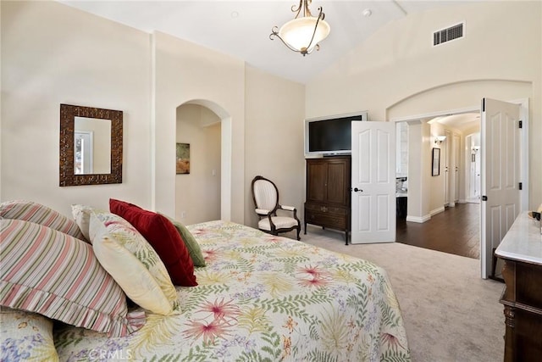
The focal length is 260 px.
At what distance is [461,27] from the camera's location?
144 inches

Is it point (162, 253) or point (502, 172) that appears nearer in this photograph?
point (162, 253)

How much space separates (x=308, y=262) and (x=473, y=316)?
1.66 meters

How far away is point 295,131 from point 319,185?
4.17 feet

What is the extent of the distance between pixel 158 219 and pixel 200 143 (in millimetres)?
4198

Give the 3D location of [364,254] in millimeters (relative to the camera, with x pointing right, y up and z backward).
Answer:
(1336, -1051, -3779)

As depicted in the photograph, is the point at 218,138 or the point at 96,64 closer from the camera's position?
the point at 96,64

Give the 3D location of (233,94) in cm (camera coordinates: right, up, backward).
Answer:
(-61, 140, -430)

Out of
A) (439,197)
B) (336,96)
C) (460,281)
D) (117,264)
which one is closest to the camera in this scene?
(117,264)

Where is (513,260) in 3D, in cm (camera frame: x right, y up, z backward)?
(117, -38, -127)

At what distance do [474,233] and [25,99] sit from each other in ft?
22.6

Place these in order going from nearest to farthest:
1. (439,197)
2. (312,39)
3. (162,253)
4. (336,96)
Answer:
(162,253)
(312,39)
(336,96)
(439,197)

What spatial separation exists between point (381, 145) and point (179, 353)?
4.23 metres

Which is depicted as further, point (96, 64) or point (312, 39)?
point (96, 64)

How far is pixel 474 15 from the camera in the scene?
3547 millimetres

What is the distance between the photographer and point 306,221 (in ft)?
16.3

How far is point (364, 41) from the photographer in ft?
15.1

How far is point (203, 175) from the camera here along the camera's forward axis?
543 cm

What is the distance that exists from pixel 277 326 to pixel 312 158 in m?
4.35

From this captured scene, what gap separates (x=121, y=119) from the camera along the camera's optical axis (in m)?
3.25

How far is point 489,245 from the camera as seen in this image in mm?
2963

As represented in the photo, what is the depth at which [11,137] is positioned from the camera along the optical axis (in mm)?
2602

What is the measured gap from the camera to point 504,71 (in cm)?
334
